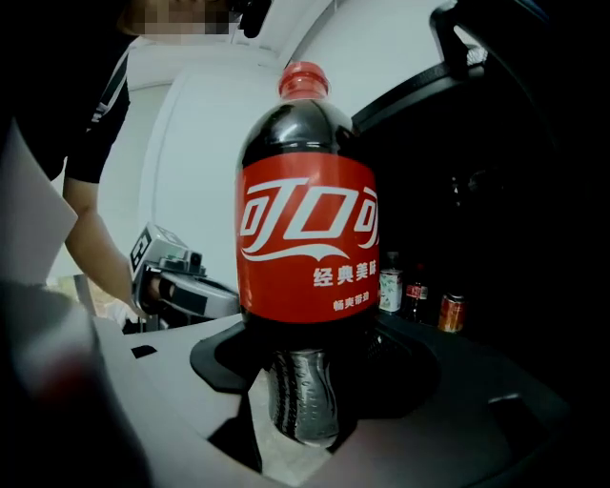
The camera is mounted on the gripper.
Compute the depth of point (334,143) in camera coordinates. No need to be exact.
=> ~67 mm.
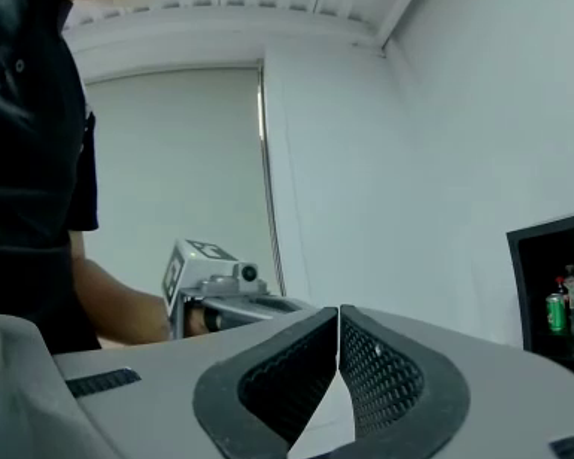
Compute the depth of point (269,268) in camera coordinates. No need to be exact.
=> ~1195 mm.
